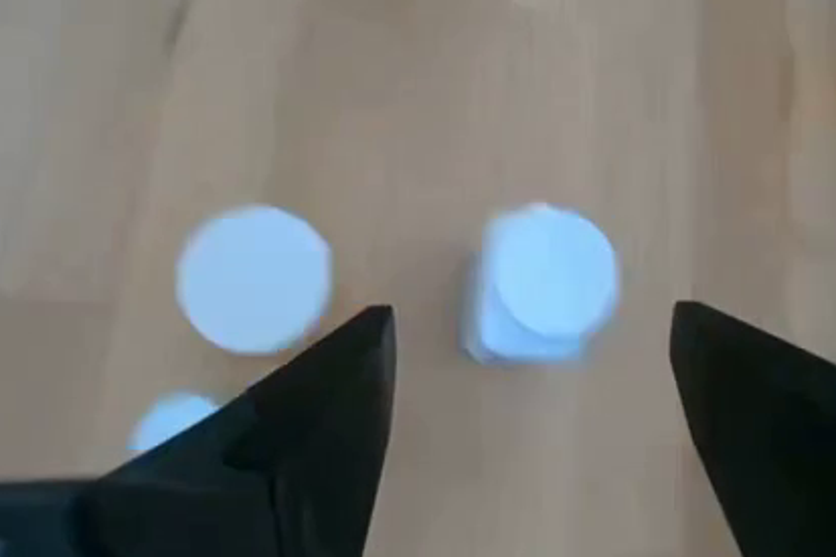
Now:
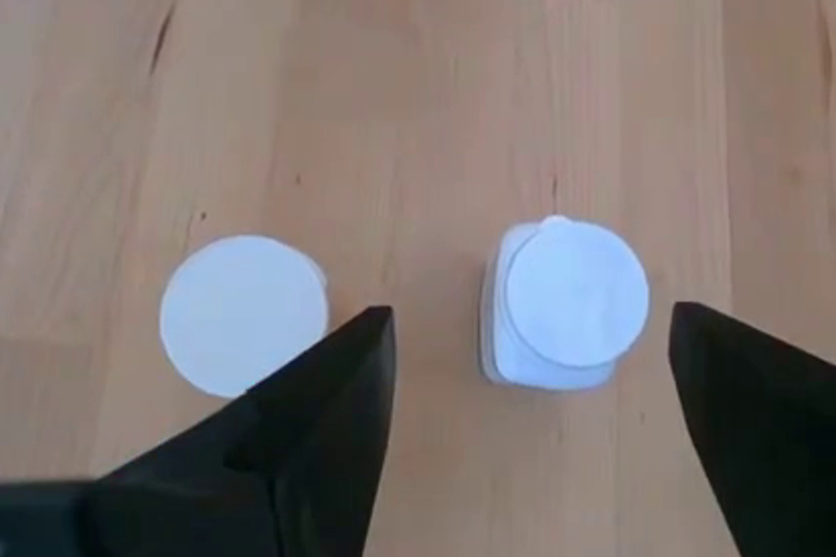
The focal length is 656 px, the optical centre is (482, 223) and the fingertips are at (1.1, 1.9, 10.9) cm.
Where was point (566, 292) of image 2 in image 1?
[548, 271]
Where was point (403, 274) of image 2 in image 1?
[398, 250]
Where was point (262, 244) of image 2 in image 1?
[274, 214]
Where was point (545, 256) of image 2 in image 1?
[532, 240]
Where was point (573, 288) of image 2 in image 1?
[555, 268]
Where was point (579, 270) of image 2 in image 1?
[563, 253]
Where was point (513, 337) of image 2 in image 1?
[500, 309]
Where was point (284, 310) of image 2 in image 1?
[292, 275]
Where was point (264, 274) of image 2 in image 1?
[276, 240]
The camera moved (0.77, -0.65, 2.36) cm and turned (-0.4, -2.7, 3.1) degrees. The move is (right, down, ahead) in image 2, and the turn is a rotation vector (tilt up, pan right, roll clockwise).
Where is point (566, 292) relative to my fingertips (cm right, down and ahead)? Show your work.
Same point in image 1: (548, 271)
Lens distortion: small
Without the rotation = (548, 271) rotated by (0.4, 2.7, -3.1) degrees = (582, 262)
Parallax in y = 262 - 292 = -30 px
Pixels from centre = 262 - 223 = 39 px
Depth = (focal length * move down - pixels from centre * move ahead) / parallax = (656 * (-0.65) - 39 * 2.36) / (-30) = (-426.4 - 92.04) / (-30) = -518.44 / (-30) = 17.3 cm
Right of the camera = (x - centre x) * depth / focal length = (566 - 482) * 17.3 / 656 = 2.2 cm
Down from the camera = (y - centre y) * depth / focal length = (292 - 223) * 17.3 / 656 = 1.8 cm
Offset = (right, down, depth) - fingertips = (2.2, 1.8, 17.3) - (1.1, 1.9, 10.9) = (1.1, -0.1, 6.4) cm
Would closing now pinch that exact spot? no
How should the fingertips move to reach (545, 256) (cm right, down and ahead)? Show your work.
Same point in image 1: (532, 240)
Lens distortion: small
Without the rotation = (532, 240) rotated by (0.4, 2.7, -3.1) degrees = (564, 232)
Parallax in y = 232 - 256 = -24 px
Pixels from centre = 232 - 223 = 9 px
Depth = (focal length * move down - pixels from centre * move ahead) / parallax = (656 * (-0.65) - 9 * 2.36) / (-24) = (-426.4 - 21.24) / (-24) = -447.64 / (-24) = 18.7 cm
Right of the camera = (x - centre x) * depth / focal length = (545 - 482) * 18.7 / 656 = 1.8 cm
Down from the camera = (y - centre y) * depth / focal length = (256 - 223) * 18.7 / 656 = 0.9 cm
Offset = (right, down, depth) - fingertips = (1.8, 0.9, 18.7) - (1.1, 1.9, 10.9) = (0.7, -1.0, 7.8) cm
Would closing now pinch that exact spot? no
